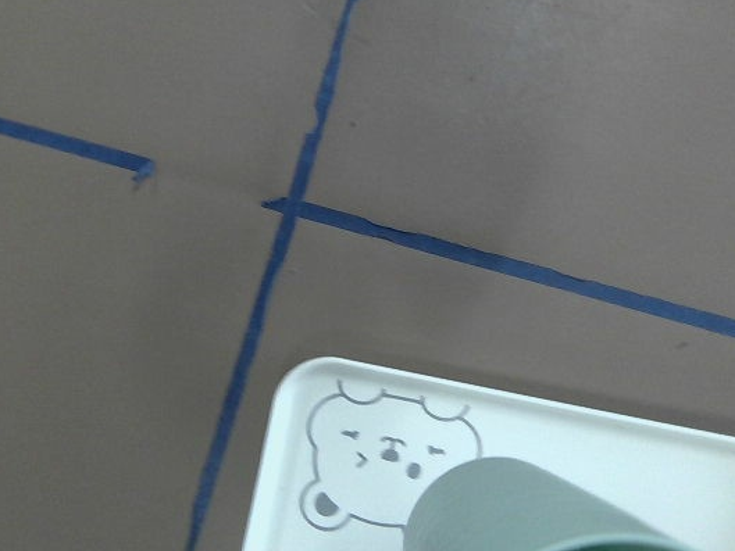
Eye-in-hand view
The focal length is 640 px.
Input: Please tell me the depth of the spot at x=670, y=140 as seen from the camera.
Output: The depth is 38.2 centimetres.
Input: Tell me the distance from the camera to the spot at x=232, y=71.
Output: Roughly 39.1 centimetres from the viewpoint.
Input: Guess how far the spot at x=464, y=9 is from the lens.
Output: The spot at x=464, y=9 sits about 38.8 centimetres away.
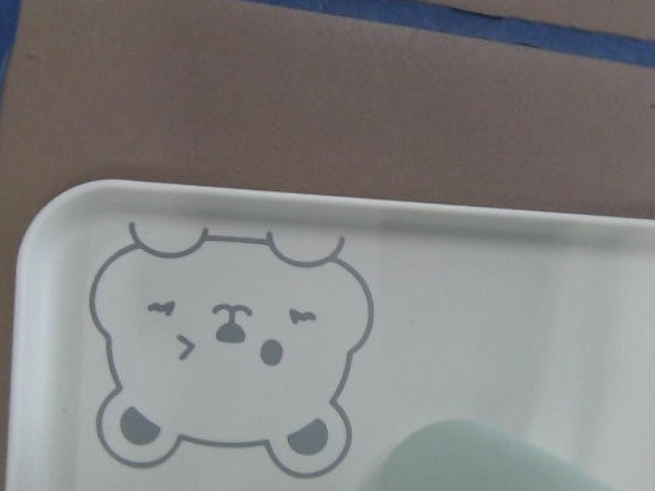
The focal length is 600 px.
Input: Please tell me the depth of the spot at x=339, y=134 as seen from the camera.
Output: The depth is 22.2 centimetres.
Input: Tell me the distance from the camera to the spot at x=569, y=141.
Output: Roughly 22.4 centimetres from the viewpoint.
Input: Guess how far the spot at x=587, y=207 is from the lens.
Output: The spot at x=587, y=207 sits about 22.4 centimetres away.
